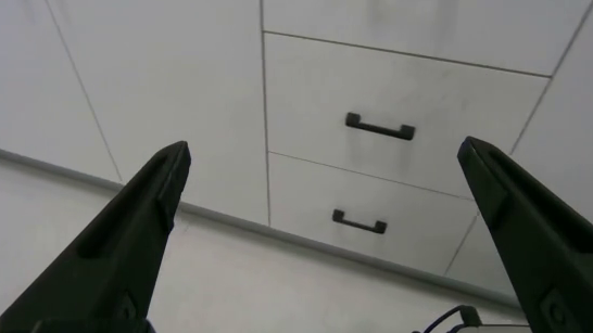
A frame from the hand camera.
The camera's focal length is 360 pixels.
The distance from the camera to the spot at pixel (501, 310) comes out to 739 millimeters.
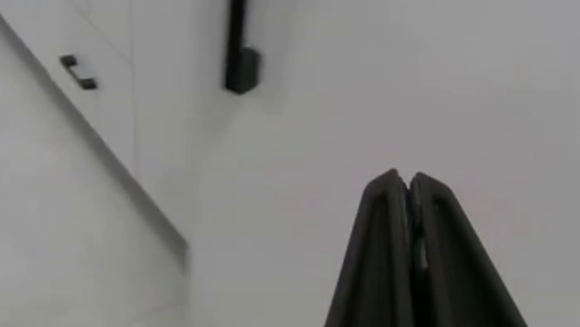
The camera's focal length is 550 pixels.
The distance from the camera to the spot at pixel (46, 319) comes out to 841 millimeters.
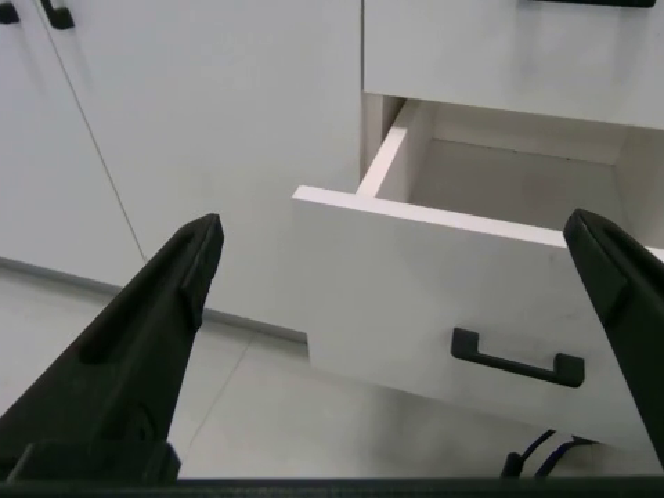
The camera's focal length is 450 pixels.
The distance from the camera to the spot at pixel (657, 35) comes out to 356 millimeters.
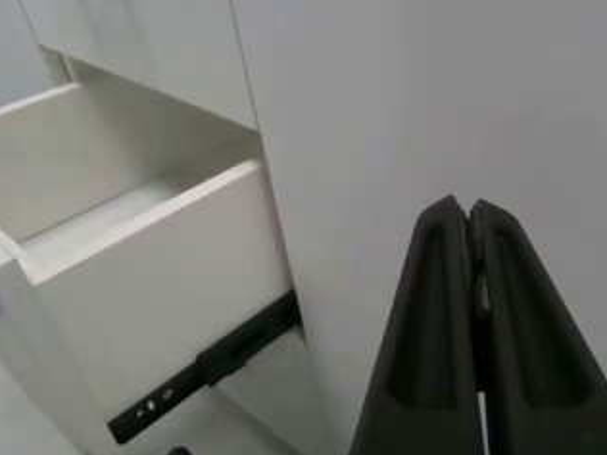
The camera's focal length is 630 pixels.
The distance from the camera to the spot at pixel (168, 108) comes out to 784 millimeters.
